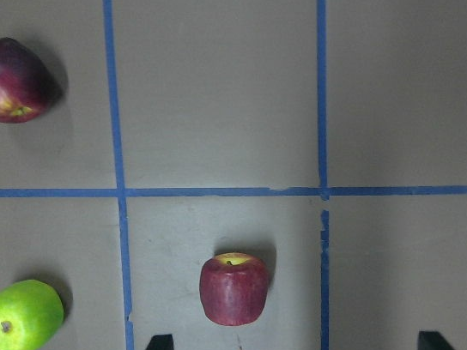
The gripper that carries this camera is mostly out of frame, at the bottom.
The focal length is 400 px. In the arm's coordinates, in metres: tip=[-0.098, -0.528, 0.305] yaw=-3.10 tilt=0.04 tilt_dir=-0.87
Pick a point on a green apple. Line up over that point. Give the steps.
Green apple: at (24, 313)
Going straight down, the gripper lands at: (282, 226)
Gap right in the picture ≈ -0.282 m
Gap up in the picture ≈ -0.082 m
Picture right, in the arm's axes = (cos(yaw), sin(yaw)) = (cos(-3.10), sin(-3.10)) = (-0.999, -0.042)
Picture up, in the arm's axes = (-sin(yaw), cos(yaw)) = (0.042, -0.999)
Move = gap right × picture right + gap up × picture up = -0.282 × (-0.999, -0.042) + (-0.082) × (0.042, -0.999) = (0.278, 0.094) m
Goal = tip + move = (-0.098, -0.528) + (0.278, 0.094) = (0.180, -0.434) m
Length of the move = √(0.278² + 0.094²) = 0.293 m
Already lined up (within 0.02 m)? 0.293 ≥ 0.02, so no
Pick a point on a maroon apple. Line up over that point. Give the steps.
Maroon apple: at (234, 282)
Going straight down, the gripper lands at: (282, 226)
Gap right in the picture ≈ -0.051 m
Gap up in the picture ≈ -0.046 m
Picture right, in the arm's axes = (cos(yaw), sin(yaw)) = (cos(-3.10), sin(-3.10)) = (-0.999, -0.042)
Picture up, in the arm's axes = (-sin(yaw), cos(yaw)) = (0.042, -0.999)
Move = gap right × picture right + gap up × picture up = -0.051 × (-0.999, -0.042) + (-0.046) × (0.042, -0.999) = (0.049, 0.048) m
Goal = tip + move = (-0.098, -0.528) + (0.049, 0.048) = (-0.049, -0.480) m
Length of the move = √(0.049² + 0.048²) = 0.069 m
Already lined up (within 0.02 m)? 0.069 ≥ 0.02, so no
